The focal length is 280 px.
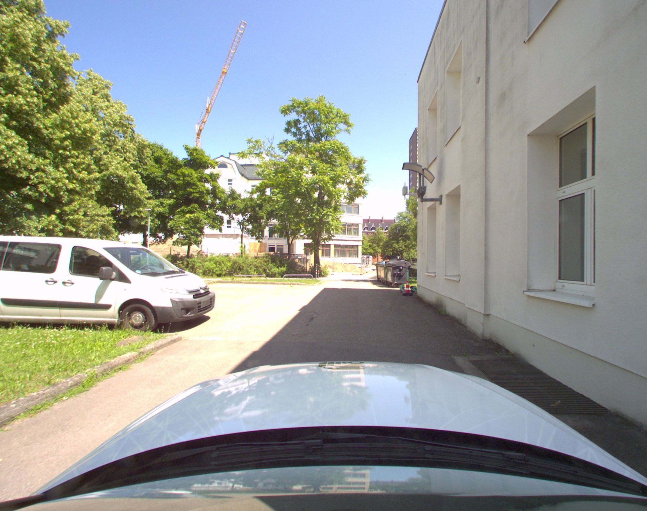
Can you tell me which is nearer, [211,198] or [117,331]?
[117,331]

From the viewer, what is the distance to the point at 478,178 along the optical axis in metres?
5.32

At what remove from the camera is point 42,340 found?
15.2 ft

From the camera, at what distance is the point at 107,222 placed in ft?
49.2

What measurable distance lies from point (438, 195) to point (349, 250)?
46.0 meters

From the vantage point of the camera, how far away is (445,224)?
25.3 ft

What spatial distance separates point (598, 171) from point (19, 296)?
9339 millimetres

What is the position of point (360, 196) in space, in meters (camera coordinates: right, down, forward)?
(3.39, -5.20, 25.27)

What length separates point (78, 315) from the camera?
576cm

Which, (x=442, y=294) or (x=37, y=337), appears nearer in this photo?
(x=37, y=337)

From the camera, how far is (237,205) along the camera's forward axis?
68.9ft

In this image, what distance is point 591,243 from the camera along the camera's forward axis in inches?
110

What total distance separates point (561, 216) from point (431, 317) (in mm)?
3813

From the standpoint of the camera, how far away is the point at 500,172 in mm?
4724

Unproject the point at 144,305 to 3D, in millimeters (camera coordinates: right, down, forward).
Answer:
(-3490, 963, 5718)

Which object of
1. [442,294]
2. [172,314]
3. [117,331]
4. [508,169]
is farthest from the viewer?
[442,294]

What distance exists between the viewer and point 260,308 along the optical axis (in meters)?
8.57

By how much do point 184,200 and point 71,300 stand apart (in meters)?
20.8

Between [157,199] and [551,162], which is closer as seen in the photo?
[551,162]

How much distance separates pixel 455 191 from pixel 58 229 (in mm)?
15036

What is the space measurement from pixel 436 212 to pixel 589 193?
18.7 ft

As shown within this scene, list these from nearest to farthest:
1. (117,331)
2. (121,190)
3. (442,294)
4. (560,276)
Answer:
(560,276) < (117,331) < (442,294) < (121,190)

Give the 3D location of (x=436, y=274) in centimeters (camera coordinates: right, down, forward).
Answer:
(347, 57, 842)
